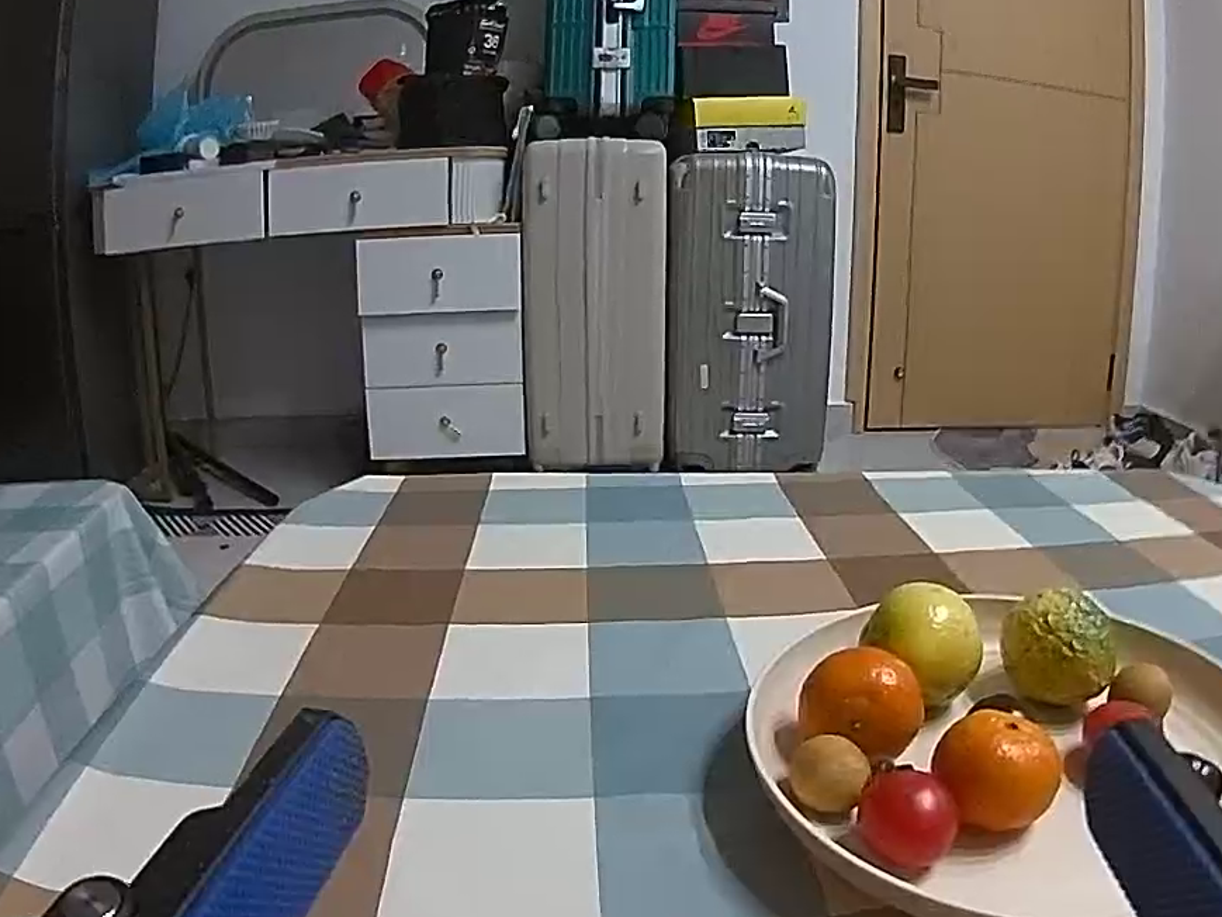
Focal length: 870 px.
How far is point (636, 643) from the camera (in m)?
0.383
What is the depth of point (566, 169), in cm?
169.7
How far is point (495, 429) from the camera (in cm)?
185.1
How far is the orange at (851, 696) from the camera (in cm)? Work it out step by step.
Actual size ~ 4.4 cm
Edges: (803, 683), (925, 718)
Size in the image = sqrt((925 - 803)**2 + (718 - 683)**2) = 127 px
Distance from the camera = focal length * actual size / size in the image = 870 * 4.4 / 127 = 30.1 cm
